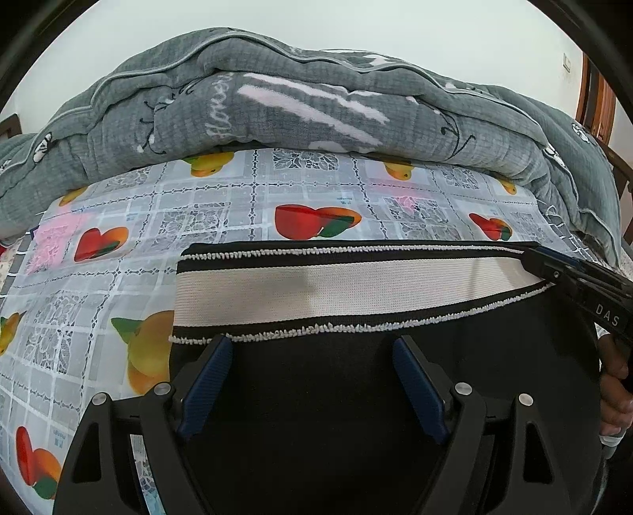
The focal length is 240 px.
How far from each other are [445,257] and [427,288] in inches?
1.00

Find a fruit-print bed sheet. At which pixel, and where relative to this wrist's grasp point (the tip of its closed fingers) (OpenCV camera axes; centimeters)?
(118, 221), offset (-22.1, -9.6, 7.9)

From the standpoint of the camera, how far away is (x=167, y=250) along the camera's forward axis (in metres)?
0.186

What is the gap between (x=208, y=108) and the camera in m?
0.218

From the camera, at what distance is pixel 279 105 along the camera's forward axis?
8.69 inches

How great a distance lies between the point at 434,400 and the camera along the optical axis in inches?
2.61

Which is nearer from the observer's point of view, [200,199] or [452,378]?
[452,378]

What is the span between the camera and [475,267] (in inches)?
5.16

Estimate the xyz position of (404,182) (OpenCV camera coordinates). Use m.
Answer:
(0.120, -0.119, 0.284)

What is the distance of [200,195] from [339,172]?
6.41 inches

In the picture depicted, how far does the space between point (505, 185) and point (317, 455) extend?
1.578ft

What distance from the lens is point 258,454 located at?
80 mm

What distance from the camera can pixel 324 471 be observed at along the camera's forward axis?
7.7 centimetres

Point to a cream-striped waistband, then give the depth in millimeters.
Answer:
(336, 289), 120 millimeters

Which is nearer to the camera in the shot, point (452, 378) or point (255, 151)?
point (452, 378)

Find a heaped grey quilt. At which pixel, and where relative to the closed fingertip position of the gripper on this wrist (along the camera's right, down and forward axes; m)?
(316, 110), offset (0.005, -0.217, 0.097)

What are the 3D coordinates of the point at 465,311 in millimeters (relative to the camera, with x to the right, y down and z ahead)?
(88, 21, 120)

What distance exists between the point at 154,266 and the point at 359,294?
0.162m

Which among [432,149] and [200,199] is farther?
[432,149]

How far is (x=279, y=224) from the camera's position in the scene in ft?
0.717
